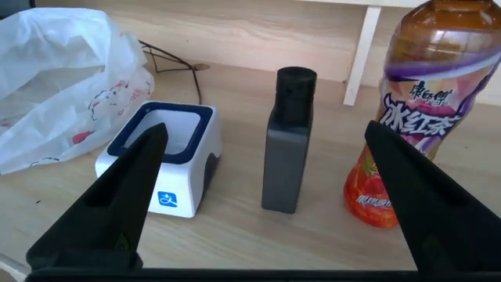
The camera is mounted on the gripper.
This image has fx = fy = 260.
Question: What width must the gripper clear to close on the dark bottle at (x=288, y=149) (millimeters)? Just the number.
Answer: 32

Question: please estimate depth for the dark bottle at (x=288, y=149)
(Unit: millimeters) Just the number.
Answer: 199

Question: Could you estimate how far the drink bottle at (x=415, y=117) is from the camera (millimeters)? Just the number.
Answer: 170

